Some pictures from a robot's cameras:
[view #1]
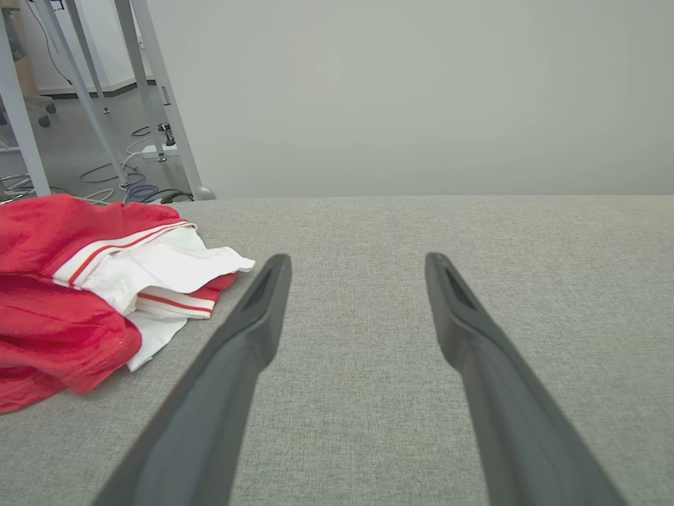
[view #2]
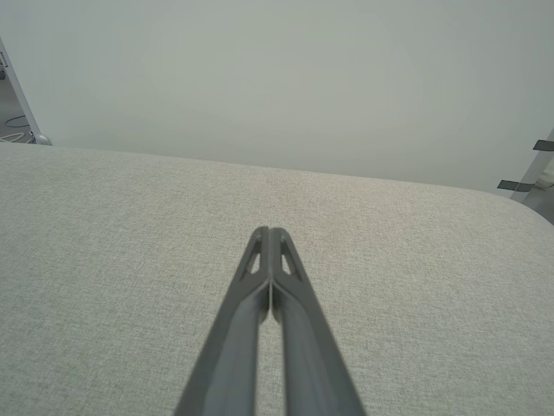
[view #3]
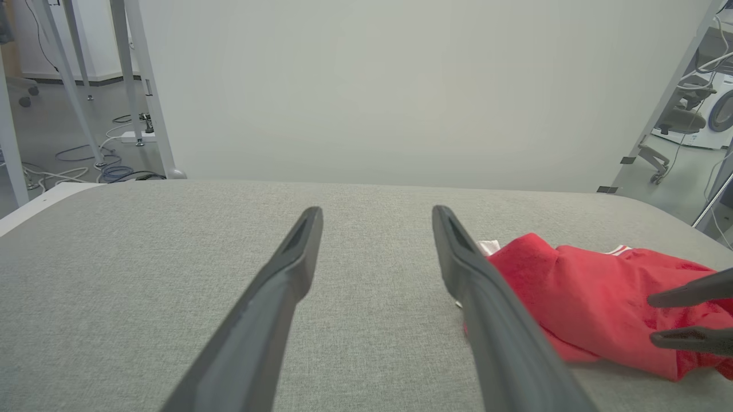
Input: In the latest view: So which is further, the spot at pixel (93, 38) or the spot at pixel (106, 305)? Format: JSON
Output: {"answer": "spot at pixel (93, 38)"}
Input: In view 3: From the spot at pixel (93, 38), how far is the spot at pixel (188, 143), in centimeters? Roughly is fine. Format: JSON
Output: {"answer_cm": 277}
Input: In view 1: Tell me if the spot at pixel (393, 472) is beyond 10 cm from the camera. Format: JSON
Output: {"answer": true}
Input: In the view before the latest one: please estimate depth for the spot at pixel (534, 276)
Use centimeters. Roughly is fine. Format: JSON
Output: {"answer_cm": 31}
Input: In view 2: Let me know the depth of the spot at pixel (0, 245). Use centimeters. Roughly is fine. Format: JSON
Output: {"answer_cm": 28}
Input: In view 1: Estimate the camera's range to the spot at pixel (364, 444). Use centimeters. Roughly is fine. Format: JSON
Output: {"answer_cm": 21}
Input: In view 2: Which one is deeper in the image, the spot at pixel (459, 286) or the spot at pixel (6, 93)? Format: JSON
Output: {"answer": "spot at pixel (6, 93)"}
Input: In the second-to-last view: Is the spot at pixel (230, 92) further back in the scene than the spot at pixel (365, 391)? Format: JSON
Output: {"answer": true}
